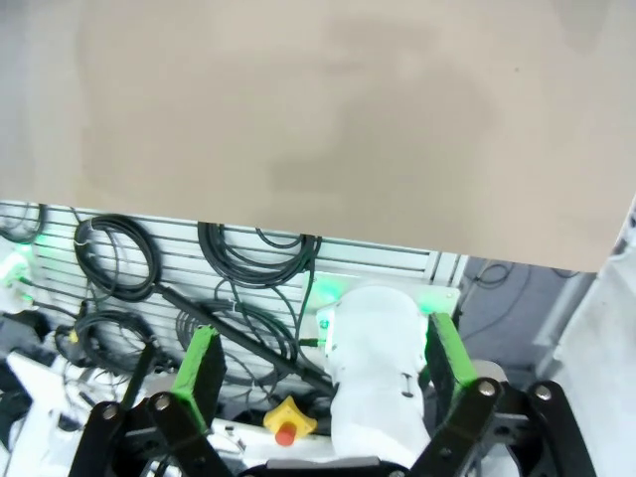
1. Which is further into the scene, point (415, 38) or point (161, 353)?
Point (161, 353)
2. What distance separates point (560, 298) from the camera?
1.408 m
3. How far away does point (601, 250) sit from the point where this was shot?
0.314 m
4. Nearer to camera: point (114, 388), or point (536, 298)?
Point (114, 388)
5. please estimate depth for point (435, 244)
0.335 m
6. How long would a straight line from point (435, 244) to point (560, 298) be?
1.495 m
